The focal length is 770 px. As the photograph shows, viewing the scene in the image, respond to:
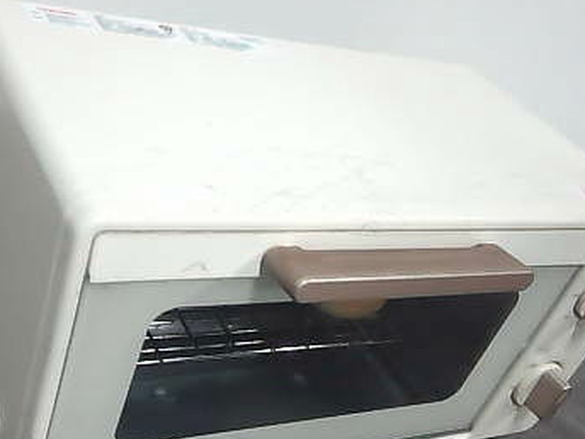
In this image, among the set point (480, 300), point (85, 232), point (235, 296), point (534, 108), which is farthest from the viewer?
point (534, 108)

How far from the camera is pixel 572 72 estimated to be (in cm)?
106.0

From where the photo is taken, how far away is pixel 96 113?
331mm

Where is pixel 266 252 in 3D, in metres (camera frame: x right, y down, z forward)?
(-0.011, 0.013, 0.314)

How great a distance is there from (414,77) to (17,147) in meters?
0.290

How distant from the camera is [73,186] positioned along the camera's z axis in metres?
0.282

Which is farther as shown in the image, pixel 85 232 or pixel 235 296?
pixel 235 296

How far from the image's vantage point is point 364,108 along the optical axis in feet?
1.462

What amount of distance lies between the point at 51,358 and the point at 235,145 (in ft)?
0.410

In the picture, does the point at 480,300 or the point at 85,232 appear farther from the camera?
the point at 480,300

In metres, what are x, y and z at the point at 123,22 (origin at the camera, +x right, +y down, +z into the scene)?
(-0.094, -0.108, 0.431)

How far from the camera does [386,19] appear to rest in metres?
0.866

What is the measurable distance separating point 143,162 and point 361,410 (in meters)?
0.212

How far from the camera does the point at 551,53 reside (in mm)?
1021

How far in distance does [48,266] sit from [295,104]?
175 mm

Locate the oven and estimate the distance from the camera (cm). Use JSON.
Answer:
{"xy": [298, 213], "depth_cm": 31.8}

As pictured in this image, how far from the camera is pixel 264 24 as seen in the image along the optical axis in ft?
2.620

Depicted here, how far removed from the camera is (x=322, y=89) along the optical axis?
0.450 m
